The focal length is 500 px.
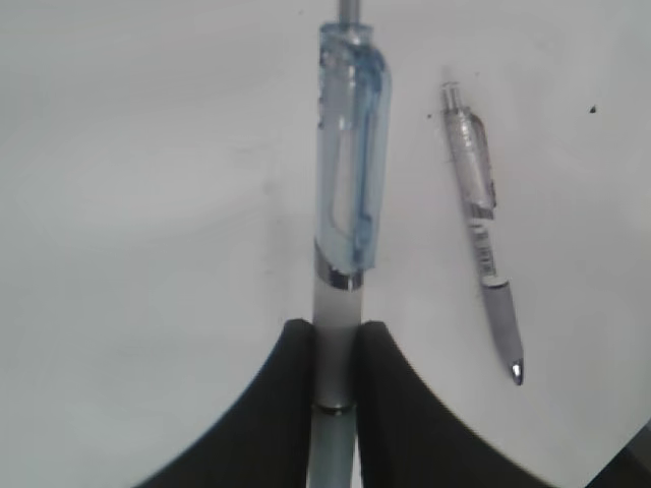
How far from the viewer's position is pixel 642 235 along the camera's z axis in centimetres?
24.3

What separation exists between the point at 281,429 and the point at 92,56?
0.599 feet

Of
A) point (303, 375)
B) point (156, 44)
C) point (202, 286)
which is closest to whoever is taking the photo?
point (303, 375)

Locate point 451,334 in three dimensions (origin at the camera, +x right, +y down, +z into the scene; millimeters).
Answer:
(61, 52, 243)

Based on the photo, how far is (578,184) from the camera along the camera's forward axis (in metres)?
0.234

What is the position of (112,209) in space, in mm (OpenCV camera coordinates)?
(-91, -8, 215)

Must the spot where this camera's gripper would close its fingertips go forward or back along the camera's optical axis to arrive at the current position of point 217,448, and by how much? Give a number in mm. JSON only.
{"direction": "back", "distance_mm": 51}

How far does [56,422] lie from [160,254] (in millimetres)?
93

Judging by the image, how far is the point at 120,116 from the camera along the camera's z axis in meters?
0.208

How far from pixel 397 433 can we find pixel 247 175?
6.28 inches

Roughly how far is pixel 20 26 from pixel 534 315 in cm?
25.7

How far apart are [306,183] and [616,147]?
0.473 feet

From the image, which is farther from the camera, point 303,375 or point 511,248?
point 511,248

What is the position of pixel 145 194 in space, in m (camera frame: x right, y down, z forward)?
(-0.077, -0.014, 0.215)

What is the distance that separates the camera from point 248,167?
0.712ft

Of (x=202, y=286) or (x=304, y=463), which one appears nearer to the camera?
(x=304, y=463)

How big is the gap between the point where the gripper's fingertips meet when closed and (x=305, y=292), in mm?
112

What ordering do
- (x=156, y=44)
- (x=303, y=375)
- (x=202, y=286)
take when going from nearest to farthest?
(x=303, y=375) < (x=156, y=44) < (x=202, y=286)

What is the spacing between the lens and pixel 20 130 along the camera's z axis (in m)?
0.205

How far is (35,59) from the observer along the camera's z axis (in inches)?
7.88

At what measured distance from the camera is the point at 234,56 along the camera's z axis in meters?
0.207

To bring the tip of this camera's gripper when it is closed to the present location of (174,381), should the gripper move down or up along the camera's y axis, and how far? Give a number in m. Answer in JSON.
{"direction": "down", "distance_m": 0.040}

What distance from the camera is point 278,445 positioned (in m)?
0.071

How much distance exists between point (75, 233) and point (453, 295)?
17.2 centimetres

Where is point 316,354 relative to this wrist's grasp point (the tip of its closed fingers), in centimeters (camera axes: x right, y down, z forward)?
(-0.4, -0.4, -1.0)

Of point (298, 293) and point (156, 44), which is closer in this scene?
point (156, 44)

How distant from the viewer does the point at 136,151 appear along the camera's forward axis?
21.1 cm
